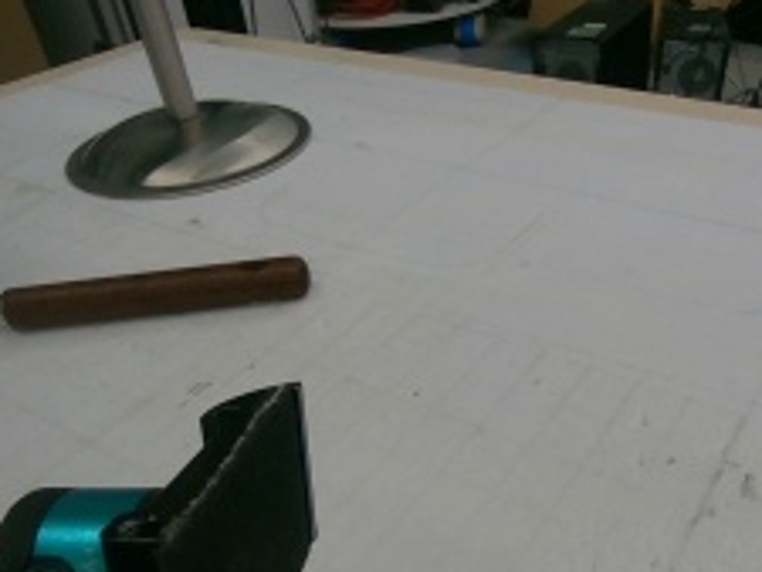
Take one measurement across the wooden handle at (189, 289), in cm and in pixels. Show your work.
Real size ~ 12.3 cm
Opposite edges: (2, 311), (305, 276)
Apparent size = sqrt((305 - 2)**2 + (311 - 276)**2) = 305 px
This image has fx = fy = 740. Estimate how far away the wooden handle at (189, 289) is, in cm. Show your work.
Distance from the camera = focal length * real size / apparent size = 740 * 12.3 / 305 = 29.8 cm
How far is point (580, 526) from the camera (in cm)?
21.9
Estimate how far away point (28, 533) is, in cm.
7.4
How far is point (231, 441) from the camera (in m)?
0.08
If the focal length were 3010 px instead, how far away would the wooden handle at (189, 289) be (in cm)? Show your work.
Distance from the camera = focal length * real size / apparent size = 3010 * 12.3 / 305 = 121.4 cm
